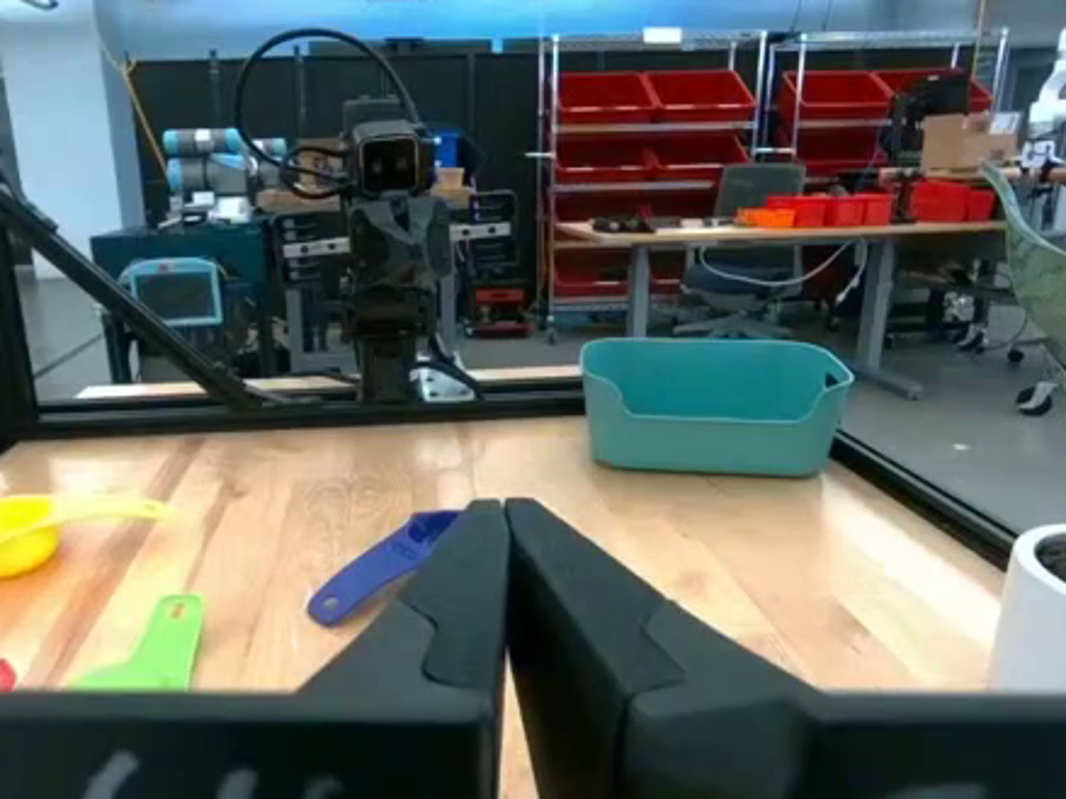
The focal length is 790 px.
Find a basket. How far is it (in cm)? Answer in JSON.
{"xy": [695, 431], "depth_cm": 59.2}
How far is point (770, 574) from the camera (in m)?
0.466
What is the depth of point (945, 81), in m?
3.923
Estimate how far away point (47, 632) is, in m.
0.431
